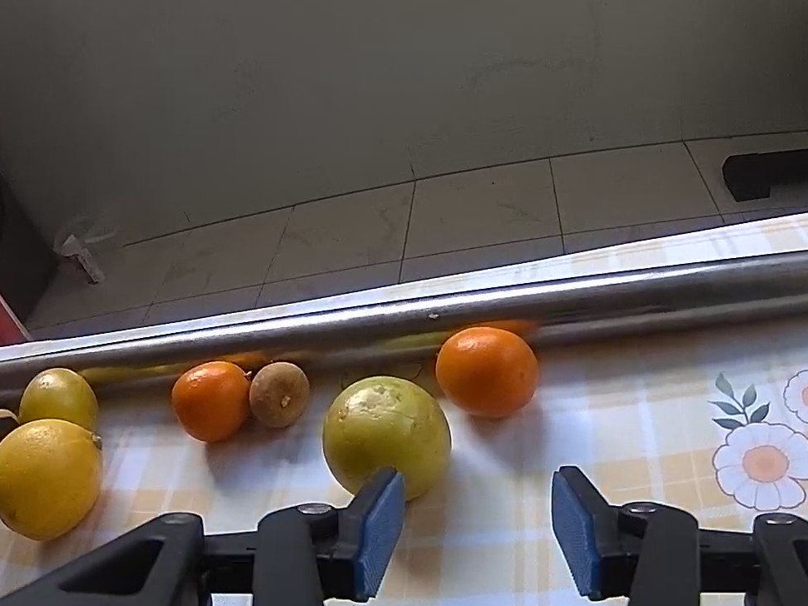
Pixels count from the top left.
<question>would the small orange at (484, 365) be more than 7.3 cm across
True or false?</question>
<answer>false</answer>
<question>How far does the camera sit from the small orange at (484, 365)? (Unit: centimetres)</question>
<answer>23.1</answer>
